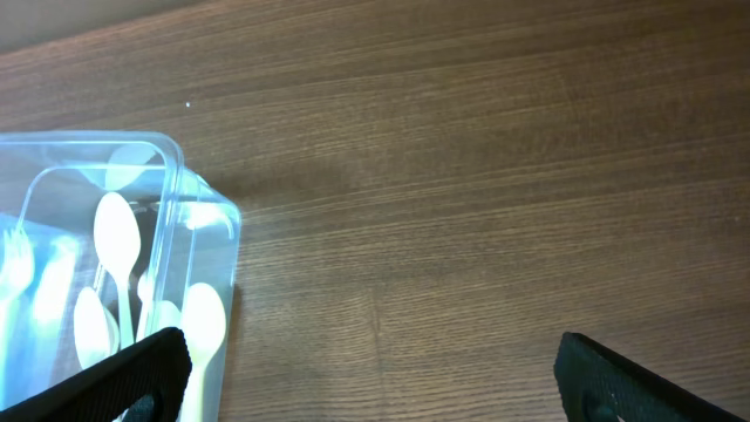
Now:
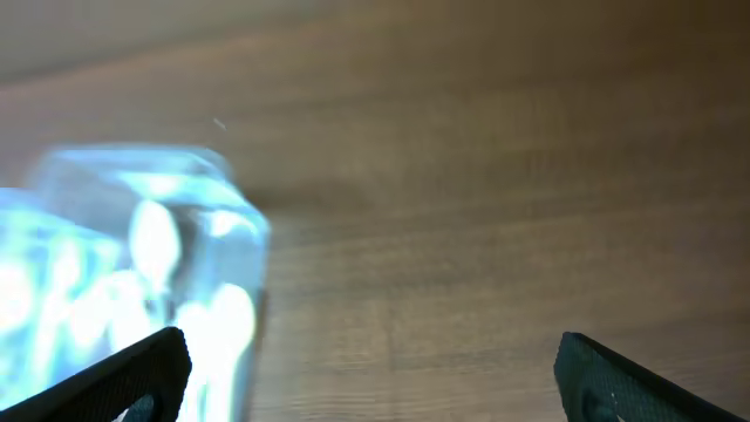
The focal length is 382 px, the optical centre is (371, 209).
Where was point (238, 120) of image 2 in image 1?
[205, 97]
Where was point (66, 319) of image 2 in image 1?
[24, 322]
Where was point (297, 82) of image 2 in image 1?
[269, 53]
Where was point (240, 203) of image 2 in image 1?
[210, 193]
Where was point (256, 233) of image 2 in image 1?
[228, 225]
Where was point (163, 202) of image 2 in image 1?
[123, 193]
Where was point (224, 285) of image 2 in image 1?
[193, 282]
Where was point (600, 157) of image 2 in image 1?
[608, 131]
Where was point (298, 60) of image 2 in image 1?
[270, 28]
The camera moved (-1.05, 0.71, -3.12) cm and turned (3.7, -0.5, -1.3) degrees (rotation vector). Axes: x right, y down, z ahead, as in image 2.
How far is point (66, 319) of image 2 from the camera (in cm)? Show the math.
In image 1: (24, 322)
Lens distortion: small
With the camera's turn undone = (24, 322) rotated by (-3.7, 0.5, 1.3) degrees = (20, 340)
Disparity in x = 20 - 66 = -46 px
Pixels from centre = 20 - 371 = -351 px
Depth = (focal length * move right - pixels from centre * move ahead) / disparity = (382 * (-1.05) - (-351) * (-3.12)) / (-46) = (-401.1 - 1095.12) / (-46) = -1496.22 / (-46) = 32.5 cm
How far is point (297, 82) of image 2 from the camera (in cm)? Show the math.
In image 1: (269, 53)
Lens distortion: small
With the camera's turn undone = (269, 53) rotated by (-3.7, 0.5, 1.3) degrees = (278, 79)
Disparity in x = 278 - 297 = -19 px
Pixels from centre = 278 - 371 = -93 px
Depth = (focal length * move right - pixels from centre * move ahead) / disparity = (382 * (-1.05) - (-93) * (-3.12)) / (-19) = (-401.1 - 290.16) / (-19) = -691.26 / (-19) = 36.4 cm
